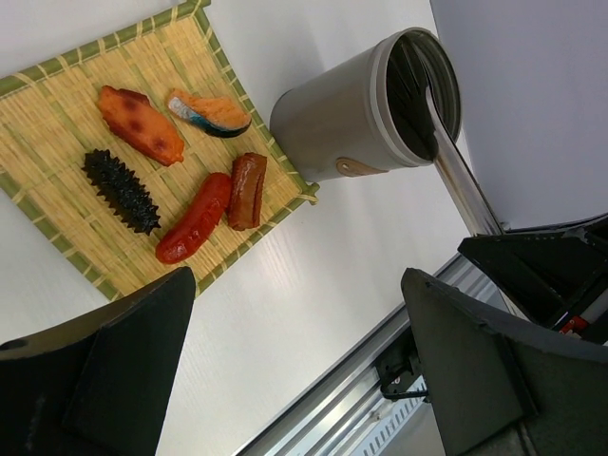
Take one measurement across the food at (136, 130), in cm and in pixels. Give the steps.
Actual size ≈ 3.5 cm
Opposite edges: (128, 143), (153, 108)
Apparent size = √((153 − 128)² + (143 − 108)²) = 43 px
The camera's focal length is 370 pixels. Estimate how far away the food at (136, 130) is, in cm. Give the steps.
Depth = focal length × actual size ÷ apparent size = 370 × 3.5 ÷ 43 = 30.1 cm
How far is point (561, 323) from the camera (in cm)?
22.6
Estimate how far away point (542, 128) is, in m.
0.592
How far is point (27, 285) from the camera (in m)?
0.263
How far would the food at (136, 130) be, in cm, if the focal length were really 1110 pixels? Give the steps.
Depth = focal length × actual size ÷ apparent size = 1110 × 3.5 ÷ 43 = 90.3 cm
